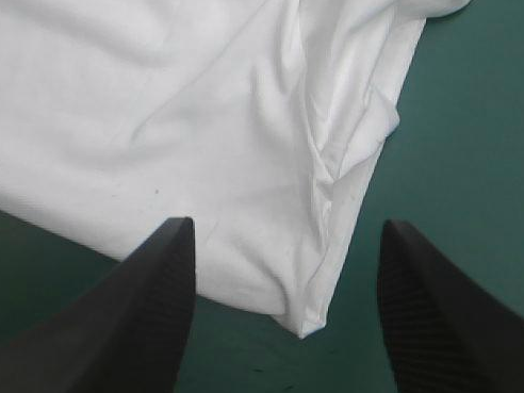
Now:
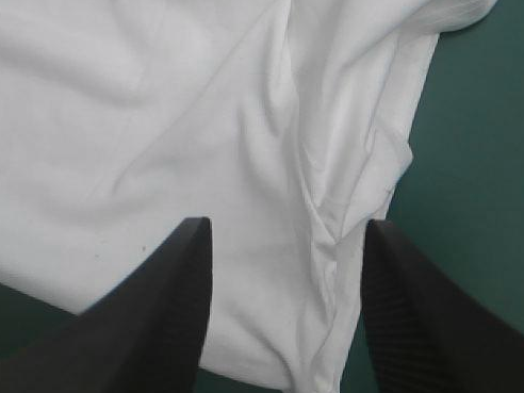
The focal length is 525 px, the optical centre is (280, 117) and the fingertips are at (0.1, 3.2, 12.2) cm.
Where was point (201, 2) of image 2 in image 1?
out of view
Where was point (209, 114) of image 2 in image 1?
[225, 74]
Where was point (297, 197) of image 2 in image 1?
[301, 144]
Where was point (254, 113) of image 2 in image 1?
[265, 73]
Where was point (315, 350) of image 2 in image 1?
[309, 276]
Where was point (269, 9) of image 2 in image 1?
out of view
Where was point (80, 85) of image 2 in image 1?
[106, 45]
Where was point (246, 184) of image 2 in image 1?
[255, 135]
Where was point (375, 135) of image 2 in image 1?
[371, 95]
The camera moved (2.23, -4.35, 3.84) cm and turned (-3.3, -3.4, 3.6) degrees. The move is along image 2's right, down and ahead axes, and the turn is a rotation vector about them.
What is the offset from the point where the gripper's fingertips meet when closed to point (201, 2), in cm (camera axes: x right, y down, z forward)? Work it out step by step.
In image 1: out of view, so can't triangulate
Depth by eye ≈ 31.1 cm
Right of the camera = (x − centre x) × depth ÷ focal length = (201 − 280) × 31.1 ÷ 525 = -4.7 cm
Down from the camera = (y − centre y) × depth ÷ focal length = (2 − 117) × 31.1 ÷ 525 = -6.8 cm
Offset = (right, down, depth) − fingertips = (-4.7, -6.8, 31.1) − (0.1, 3.2, 12.2) = (-4.8, -10.0, 18.9) cm
Between the fingers? no
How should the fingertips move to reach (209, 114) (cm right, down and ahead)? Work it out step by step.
In image 1: (225, 74)
Lens distortion: small
Corrected for the turn = (225, 74) rotated by (3.3, 3.4, -3.6) degrees = (253, 46)
Parallax in y = 46 − 114 = -68 px
Pixels from centre = 46 − 117 = -71 px
Depth = (focal length × move down − pixels from centre × move ahead) ÷ parallax = (525 × (-4.35) − (-71) × 3.84) ÷ (-68) = (-2283.75 − (-272.64)) ÷ (-68) = -2011.11 ÷ (-68) = 29.6 cm
Right of the camera = (x − centre x) × depth ÷ focal length = (209 − 280) × 29.6 ÷ 525 = -4.0 cm
Down from the camera = (y − centre y) × depth ÷ focal length = (114 − 117) × 29.6 ÷ 525 = -0.2 cm
Offset = (right, down, depth) − fingertips = (-4.0, -0.2, 29.6) − (0.1, 3.2, 12.2) = (-4.1, -3.4, 17.4) cm
Between the fingers? no
